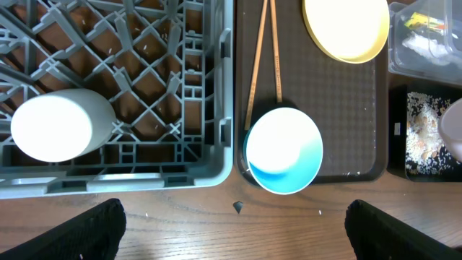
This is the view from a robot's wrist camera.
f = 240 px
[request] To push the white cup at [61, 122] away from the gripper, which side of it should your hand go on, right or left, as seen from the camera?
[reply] Right.
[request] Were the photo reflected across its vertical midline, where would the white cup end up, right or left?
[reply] Right.
